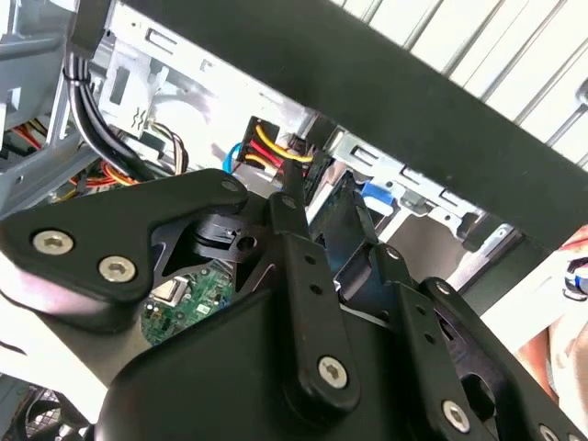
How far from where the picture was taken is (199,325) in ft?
0.23

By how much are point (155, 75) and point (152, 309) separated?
0.27 m

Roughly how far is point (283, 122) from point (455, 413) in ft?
0.39

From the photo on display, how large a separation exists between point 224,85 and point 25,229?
0.313 feet

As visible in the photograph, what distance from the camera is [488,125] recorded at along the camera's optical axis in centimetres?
14.2

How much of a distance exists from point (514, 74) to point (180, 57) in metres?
0.28

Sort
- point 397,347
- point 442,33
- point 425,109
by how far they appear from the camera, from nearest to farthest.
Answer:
1. point 397,347
2. point 425,109
3. point 442,33

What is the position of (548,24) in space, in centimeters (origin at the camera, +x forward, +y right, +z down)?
(27.8, 19.7, -15.0)

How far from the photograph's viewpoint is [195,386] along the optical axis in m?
0.06

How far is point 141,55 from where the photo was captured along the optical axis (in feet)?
0.79

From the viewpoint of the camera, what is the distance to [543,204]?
15.8 centimetres

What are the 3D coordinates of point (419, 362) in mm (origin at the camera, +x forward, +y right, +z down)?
(76, 26, 30)

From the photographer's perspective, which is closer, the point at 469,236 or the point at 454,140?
the point at 454,140

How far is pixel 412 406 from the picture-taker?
7.0cm

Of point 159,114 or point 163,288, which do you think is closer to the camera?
point 159,114

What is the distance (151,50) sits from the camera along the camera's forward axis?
0.14m

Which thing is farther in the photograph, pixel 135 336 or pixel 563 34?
pixel 563 34

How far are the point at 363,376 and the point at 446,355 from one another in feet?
0.07

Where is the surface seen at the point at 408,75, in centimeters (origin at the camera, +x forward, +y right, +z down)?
(13.4, 4.3, -5.3)

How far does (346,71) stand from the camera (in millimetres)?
135

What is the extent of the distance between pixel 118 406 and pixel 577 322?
2.156 ft

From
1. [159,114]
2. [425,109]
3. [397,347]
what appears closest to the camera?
[397,347]

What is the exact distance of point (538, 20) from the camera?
0.909 ft
